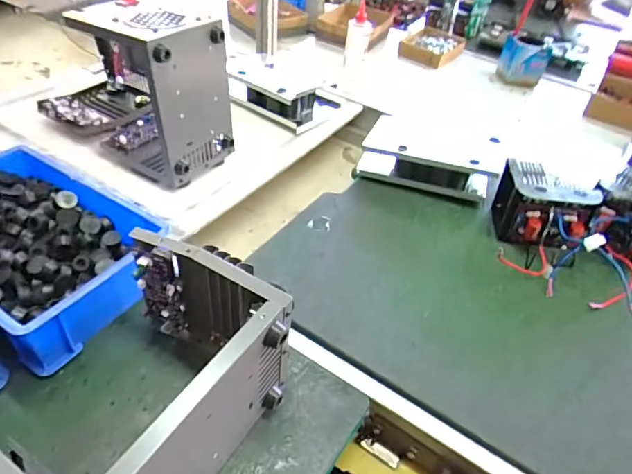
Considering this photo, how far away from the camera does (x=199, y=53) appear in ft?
2.176

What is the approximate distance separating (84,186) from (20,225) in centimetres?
8.9

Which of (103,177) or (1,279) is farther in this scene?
(103,177)

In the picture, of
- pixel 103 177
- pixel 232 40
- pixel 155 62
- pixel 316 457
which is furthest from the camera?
pixel 232 40

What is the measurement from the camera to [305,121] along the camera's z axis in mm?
944

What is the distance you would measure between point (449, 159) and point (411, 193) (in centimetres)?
8.5

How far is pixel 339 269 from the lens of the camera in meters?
0.627

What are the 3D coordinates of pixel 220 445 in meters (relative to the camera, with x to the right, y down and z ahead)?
(-0.089, 0.194, 0.418)

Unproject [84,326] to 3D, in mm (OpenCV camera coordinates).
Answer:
(-258, 100, 500)

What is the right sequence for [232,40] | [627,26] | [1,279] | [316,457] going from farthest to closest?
1. [627,26]
2. [232,40]
3. [1,279]
4. [316,457]

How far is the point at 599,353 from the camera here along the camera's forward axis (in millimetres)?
557

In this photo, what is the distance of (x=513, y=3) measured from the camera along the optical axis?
1620mm

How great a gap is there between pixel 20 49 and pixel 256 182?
97.1cm

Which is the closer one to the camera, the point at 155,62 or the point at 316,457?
the point at 316,457

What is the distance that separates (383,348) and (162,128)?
0.446 meters

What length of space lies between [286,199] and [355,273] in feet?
1.081

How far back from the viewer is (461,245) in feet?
2.235

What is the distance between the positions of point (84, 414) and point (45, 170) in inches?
13.89

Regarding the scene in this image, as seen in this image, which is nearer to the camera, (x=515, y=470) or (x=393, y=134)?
(x=515, y=470)

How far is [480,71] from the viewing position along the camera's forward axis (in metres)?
1.240

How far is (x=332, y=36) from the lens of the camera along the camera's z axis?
48.58 inches

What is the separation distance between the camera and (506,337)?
57.0 cm

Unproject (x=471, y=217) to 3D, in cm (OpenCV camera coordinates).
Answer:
(26.0, -3.3, 75.0)
